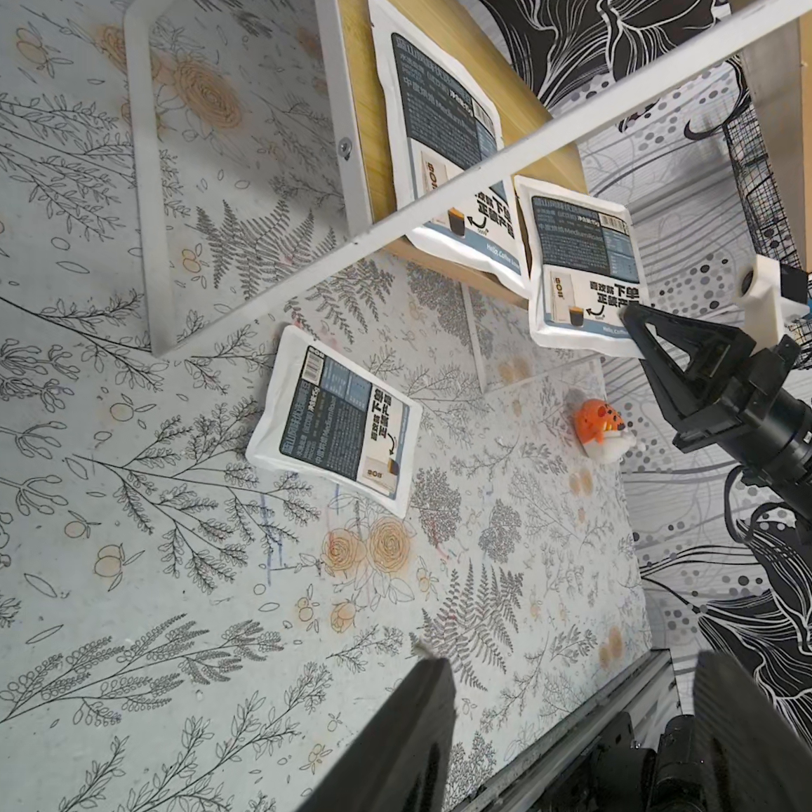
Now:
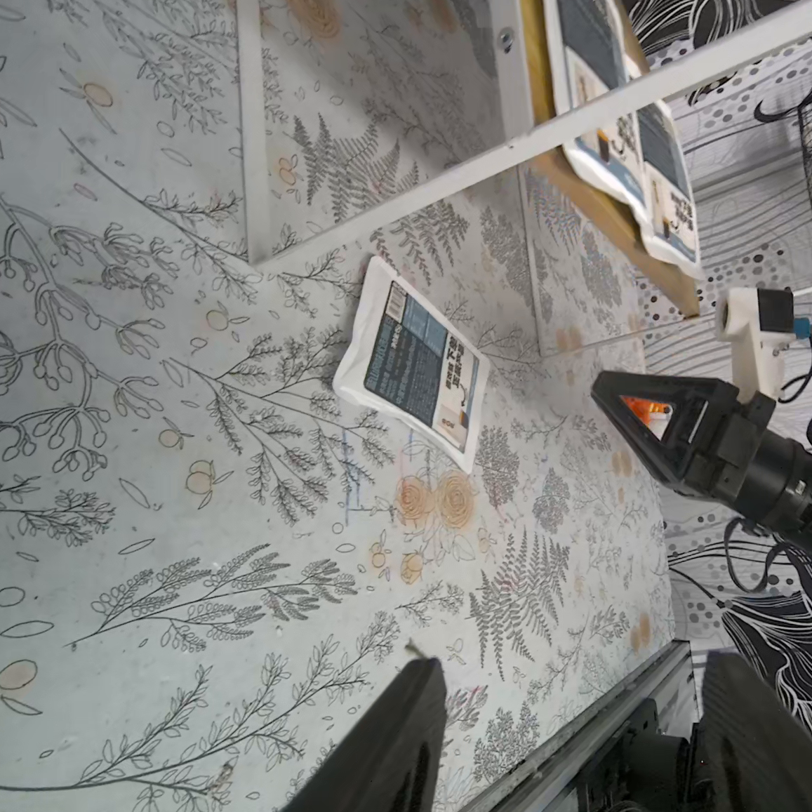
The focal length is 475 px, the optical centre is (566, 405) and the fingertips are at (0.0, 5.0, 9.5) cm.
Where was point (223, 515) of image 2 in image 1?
[135, 594]
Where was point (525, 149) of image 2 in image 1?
[369, 243]
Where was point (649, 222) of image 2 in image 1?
[524, 286]
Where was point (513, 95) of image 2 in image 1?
[353, 196]
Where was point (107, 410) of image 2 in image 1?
[9, 513]
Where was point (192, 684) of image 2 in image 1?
[107, 756]
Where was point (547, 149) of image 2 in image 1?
[390, 242]
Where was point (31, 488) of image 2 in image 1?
out of view
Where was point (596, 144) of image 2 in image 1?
[449, 223]
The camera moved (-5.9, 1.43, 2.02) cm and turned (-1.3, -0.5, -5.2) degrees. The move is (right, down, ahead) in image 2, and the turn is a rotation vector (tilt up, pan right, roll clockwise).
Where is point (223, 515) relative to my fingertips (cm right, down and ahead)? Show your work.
Match in image 1: (135, 594)
Lens distortion: small
With the camera's turn undone = (135, 594) rotated by (1.3, 0.5, 5.2) degrees = (131, 541)
Shift in x = 131 - 223 = -92 px
Pixels from centre = 131 - 566 = -435 px
Depth = (focal length * move right - pixels from centre * move ahead) / shift = (475 * (-5.9) - (-435) * 2.02) / (-92) = (-2802.5 - (-878.7)) / (-92) = -1923.8 / (-92) = 20.9 cm
Right of the camera ~ -15.2 cm
Down from the camera ~ 4.5 cm
From the fingertips = (right, down, depth) - fingertips = (-15.2, 4.5, 20.9) - (0.0, 5.0, 9.5) = (-15.2, -0.5, 11.4) cm
Is that point where the fingertips would close? no
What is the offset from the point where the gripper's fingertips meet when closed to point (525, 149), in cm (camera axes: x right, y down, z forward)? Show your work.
Match in image 1: (369, 243)
Lens distortion: small
With the camera's turn undone = (369, 243) rotated by (1.3, 0.5, 5.2) degrees = (388, 214)
Shift in x = 388 - 525 = -137 px
Pixels from centre = 388 - 566 = -178 px
Depth = (focal length * move right - pixels from centre * move ahead) / shift = (475 * (-5.9) - (-178) * 2.02) / (-137) = (-2802.5 - (-359.56)) / (-137) = -2442.94 / (-137) = 17.8 cm
Right of the camera ~ -1.6 cm
Down from the camera ~ -9.0 cm
From the fingertips = (right, down, depth) - fingertips = (-1.6, -9.0, 17.8) - (0.0, 5.0, 9.5) = (-1.6, -14.0, 8.3) cm
Is that point where the fingertips would close? no
